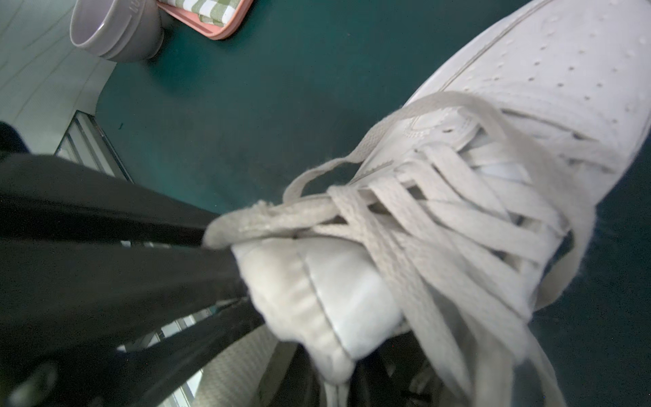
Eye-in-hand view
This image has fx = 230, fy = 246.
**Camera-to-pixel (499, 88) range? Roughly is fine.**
10 centimetres.

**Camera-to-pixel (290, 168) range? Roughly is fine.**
21 centimetres.

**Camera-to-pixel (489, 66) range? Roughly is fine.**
11 centimetres.

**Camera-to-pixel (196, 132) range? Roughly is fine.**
27 centimetres.

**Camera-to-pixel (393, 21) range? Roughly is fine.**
19 centimetres.

